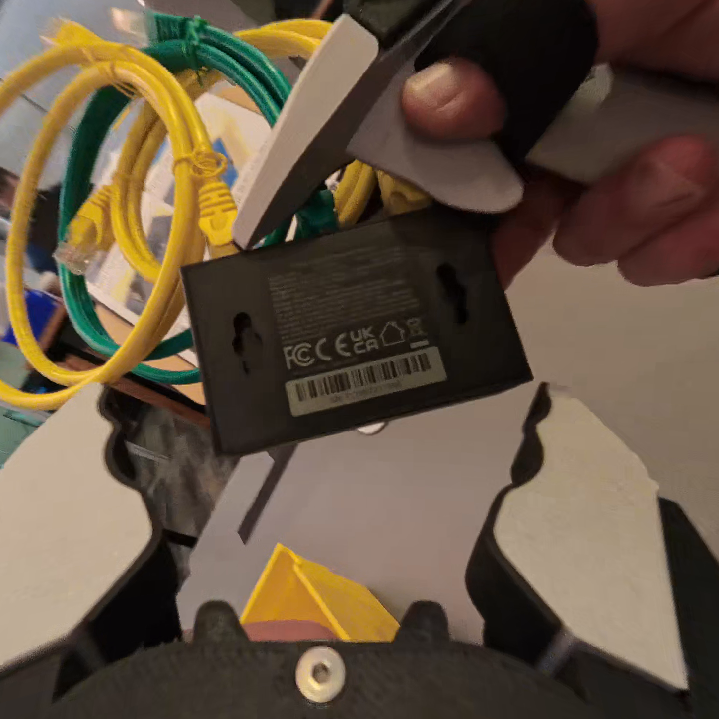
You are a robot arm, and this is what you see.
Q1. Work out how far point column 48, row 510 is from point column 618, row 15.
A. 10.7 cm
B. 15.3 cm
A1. B

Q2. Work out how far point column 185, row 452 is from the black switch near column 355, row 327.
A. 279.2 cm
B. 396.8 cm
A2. B

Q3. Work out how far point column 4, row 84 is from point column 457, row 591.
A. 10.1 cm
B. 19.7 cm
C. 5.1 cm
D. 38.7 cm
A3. D

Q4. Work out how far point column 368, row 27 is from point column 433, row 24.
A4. 1.8 cm.

